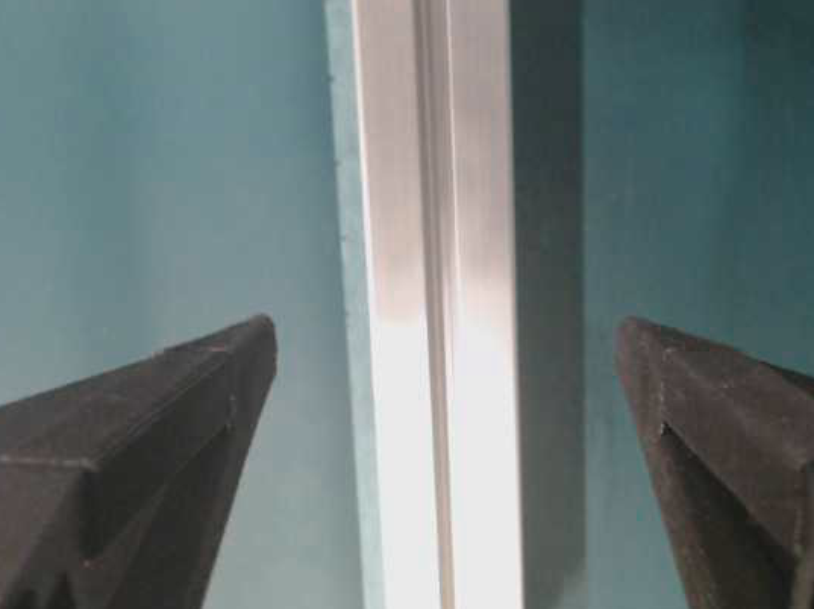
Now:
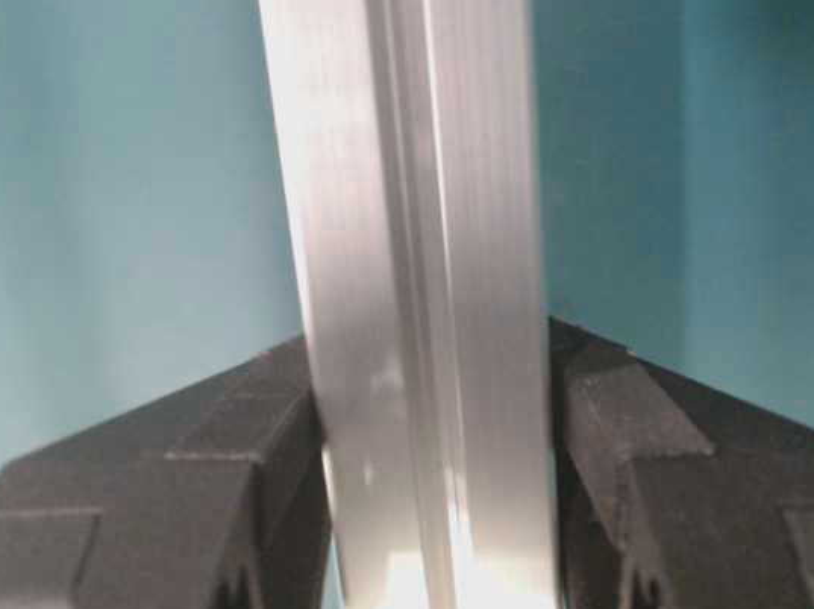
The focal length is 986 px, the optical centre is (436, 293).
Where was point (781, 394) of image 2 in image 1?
out of view
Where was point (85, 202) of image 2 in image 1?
[139, 218]
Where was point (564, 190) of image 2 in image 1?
[607, 222]
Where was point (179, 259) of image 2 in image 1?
[227, 278]
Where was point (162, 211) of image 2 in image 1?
[214, 230]
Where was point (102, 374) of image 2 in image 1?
hidden
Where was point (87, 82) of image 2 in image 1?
[150, 101]
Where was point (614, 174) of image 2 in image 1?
[656, 209]
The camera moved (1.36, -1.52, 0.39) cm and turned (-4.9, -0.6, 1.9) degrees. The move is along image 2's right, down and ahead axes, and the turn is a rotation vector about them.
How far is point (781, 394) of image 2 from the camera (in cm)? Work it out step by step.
In image 1: out of view, so can't triangulate
Depth by eye ~ 26.0 cm
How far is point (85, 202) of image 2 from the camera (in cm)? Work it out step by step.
In image 1: (139, 218)
Lens distortion: small
Corrected for the turn = (139, 218) rotated by (4.9, 0.6, -1.9) degrees = (144, 143)
Shift in x = 144 - 85 = 59 px
Pixels from centre = 144 - 436 = -292 px
Depth = (focal length * move right - pixels from centre * move ahead) / shift = (986 * 1.36 - (-292) * 0.39) / 59 = (1340.96 - (-113.88)) / 59 = 1454.84 / 59 = 24.7 cm
